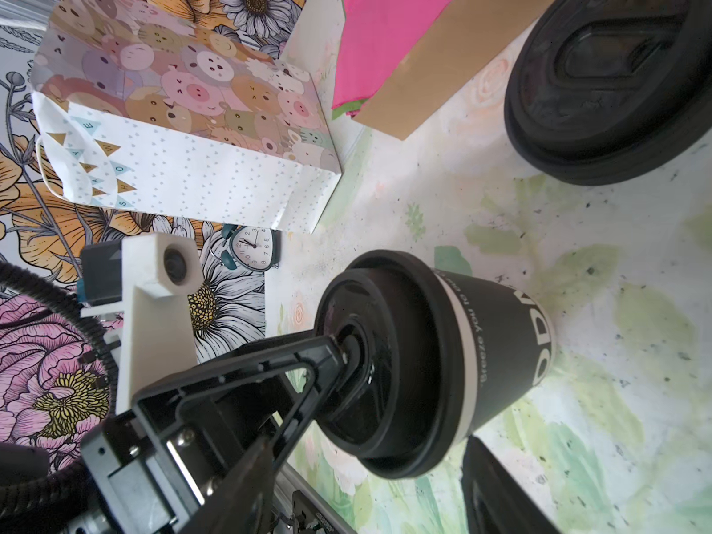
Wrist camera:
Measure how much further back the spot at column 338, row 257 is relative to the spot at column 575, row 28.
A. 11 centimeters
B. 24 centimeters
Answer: B.
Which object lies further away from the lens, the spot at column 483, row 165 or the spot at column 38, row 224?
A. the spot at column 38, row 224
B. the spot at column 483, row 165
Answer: A.
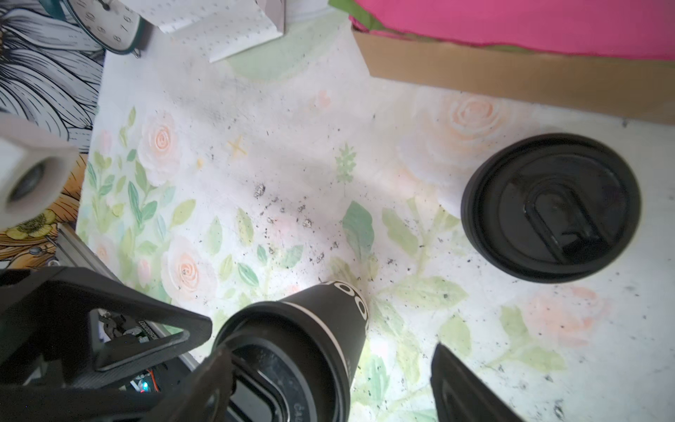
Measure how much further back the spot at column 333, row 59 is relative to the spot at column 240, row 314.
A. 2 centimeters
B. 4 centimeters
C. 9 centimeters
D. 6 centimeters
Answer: C.
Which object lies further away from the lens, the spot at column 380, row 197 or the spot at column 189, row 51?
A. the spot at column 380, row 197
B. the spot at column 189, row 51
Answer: B.
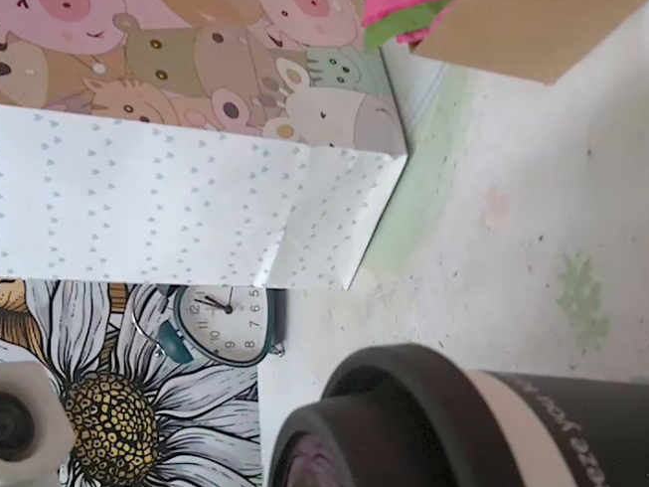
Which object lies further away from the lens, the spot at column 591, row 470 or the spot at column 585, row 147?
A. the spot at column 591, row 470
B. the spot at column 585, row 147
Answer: B.
